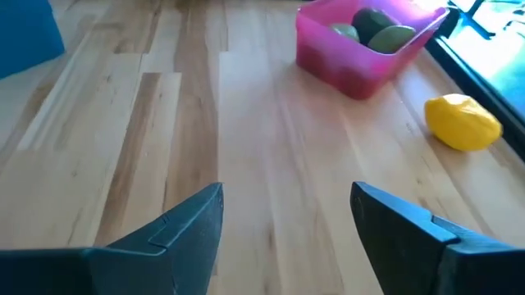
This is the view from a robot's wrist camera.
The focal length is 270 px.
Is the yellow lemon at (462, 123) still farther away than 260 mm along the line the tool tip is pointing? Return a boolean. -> False
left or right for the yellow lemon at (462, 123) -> Right.
